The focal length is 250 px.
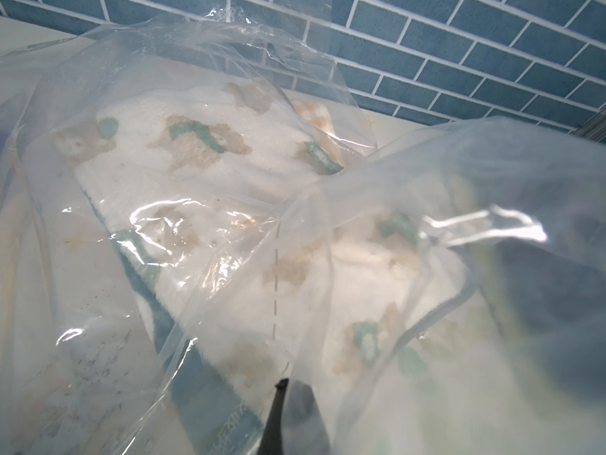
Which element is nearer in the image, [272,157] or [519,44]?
[272,157]

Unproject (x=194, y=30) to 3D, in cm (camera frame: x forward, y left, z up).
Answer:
(37.4, 15.8, 26.5)

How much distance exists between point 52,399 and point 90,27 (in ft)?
1.535

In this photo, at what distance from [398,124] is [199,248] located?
1.455 feet

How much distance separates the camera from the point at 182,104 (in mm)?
219

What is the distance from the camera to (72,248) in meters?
0.211

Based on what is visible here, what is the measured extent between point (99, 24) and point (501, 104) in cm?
70.3

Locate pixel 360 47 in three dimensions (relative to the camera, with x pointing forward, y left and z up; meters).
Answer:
(0.429, -0.092, 0.271)

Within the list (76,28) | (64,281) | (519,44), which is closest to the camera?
(64,281)

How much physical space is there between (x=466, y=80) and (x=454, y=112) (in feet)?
0.191

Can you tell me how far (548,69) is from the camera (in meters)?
0.474

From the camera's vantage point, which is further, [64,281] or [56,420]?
[64,281]

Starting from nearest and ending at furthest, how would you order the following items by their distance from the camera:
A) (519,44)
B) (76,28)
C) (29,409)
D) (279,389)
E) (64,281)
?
1. (279,389)
2. (29,409)
3. (64,281)
4. (76,28)
5. (519,44)

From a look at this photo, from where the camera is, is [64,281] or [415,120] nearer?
[64,281]

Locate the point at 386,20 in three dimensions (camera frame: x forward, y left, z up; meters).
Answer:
(0.403, -0.125, 0.292)

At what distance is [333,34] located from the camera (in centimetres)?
41.2

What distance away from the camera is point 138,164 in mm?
182

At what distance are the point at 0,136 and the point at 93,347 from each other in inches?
8.85

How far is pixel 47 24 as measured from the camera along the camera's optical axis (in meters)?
0.375

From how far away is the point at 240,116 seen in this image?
238 millimetres

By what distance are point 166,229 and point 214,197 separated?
38 mm

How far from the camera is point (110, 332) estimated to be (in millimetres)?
195

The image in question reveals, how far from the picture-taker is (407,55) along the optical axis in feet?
1.449
